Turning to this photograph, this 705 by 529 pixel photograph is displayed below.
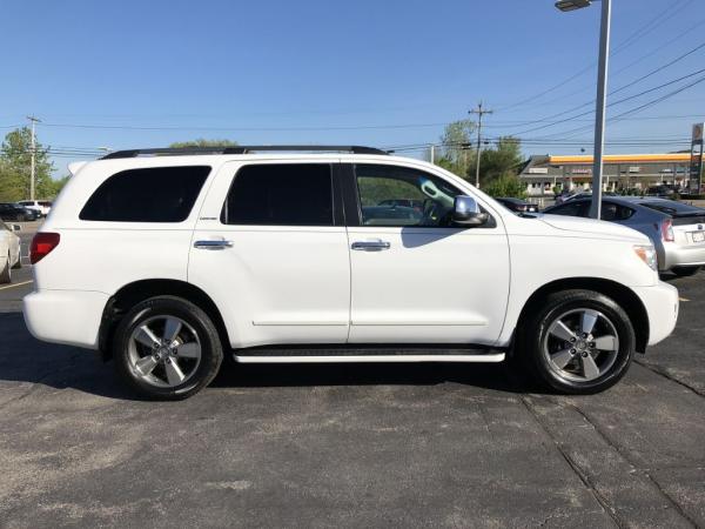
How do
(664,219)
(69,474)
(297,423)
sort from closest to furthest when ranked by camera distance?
(69,474) < (297,423) < (664,219)

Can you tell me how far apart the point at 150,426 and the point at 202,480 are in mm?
985

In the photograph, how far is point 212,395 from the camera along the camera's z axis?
15.7 ft

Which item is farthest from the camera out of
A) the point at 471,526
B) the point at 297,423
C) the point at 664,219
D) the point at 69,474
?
the point at 664,219

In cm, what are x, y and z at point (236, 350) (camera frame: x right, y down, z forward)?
(-91, 68, 461)

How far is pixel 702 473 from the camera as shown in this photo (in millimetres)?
3357

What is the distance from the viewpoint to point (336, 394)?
477 cm

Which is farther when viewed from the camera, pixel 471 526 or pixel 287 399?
pixel 287 399

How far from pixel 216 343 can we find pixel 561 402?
2689 mm

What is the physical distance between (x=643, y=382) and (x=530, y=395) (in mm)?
1075

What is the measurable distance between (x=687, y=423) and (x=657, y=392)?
69cm

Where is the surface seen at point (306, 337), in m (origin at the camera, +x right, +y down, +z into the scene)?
(-0.36, 0.57, 4.55)

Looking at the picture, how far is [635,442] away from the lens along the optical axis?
12.4ft

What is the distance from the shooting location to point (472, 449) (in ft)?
12.2

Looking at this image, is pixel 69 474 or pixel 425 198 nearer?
pixel 69 474

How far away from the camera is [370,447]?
12.4 feet

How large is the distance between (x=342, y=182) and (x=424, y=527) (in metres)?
2.64

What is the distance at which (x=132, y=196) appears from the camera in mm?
4605

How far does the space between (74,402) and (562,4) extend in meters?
10.5

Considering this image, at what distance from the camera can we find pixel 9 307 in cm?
866

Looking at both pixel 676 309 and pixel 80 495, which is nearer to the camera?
pixel 80 495

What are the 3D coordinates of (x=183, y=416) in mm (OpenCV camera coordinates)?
(-1248, 1126, 4348)

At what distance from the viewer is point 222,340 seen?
471 cm
